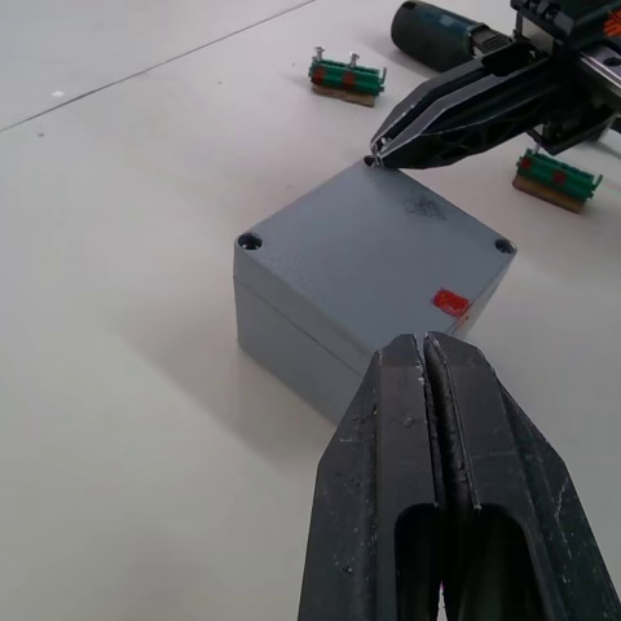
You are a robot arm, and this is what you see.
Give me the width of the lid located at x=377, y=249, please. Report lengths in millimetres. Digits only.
71

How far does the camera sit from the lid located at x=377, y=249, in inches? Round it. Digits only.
7

